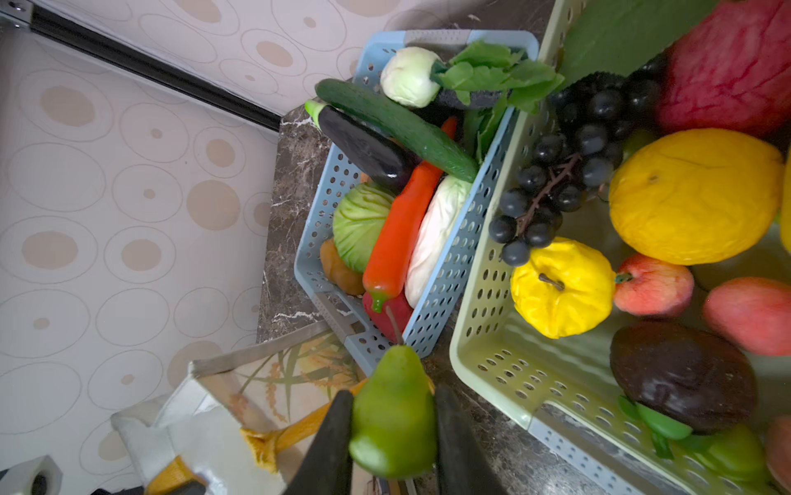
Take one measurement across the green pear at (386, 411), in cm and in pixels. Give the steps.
Actual span ~ 2.5 cm
Opposite edges: (352, 413), (435, 410)
Apparent span = sqrt((435 - 352)**2 + (413 - 410)**2) = 83 px
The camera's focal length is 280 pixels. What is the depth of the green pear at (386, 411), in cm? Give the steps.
Distance from the camera = focal length * actual span / apparent span = 280 * 2.5 / 83 = 8.4 cm
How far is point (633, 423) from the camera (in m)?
0.182
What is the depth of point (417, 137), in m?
0.246
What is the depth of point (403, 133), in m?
0.259
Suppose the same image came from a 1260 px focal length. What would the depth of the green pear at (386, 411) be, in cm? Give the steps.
Distance from the camera = focal length * actual span / apparent span = 1260 * 2.5 / 83 = 38.0 cm
